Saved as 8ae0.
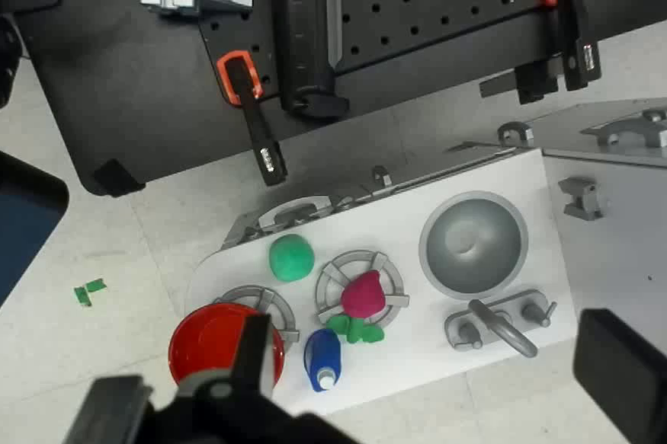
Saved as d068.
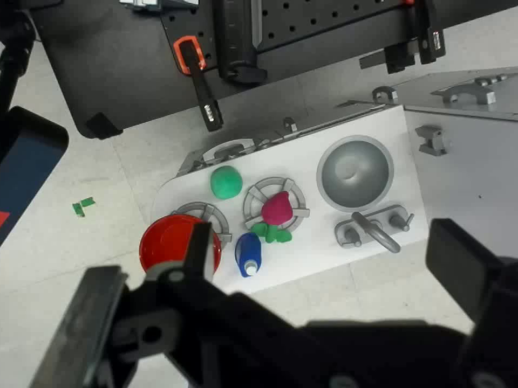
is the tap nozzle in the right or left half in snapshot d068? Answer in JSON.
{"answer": "right"}
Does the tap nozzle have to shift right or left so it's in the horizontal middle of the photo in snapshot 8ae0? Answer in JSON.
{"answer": "left"}
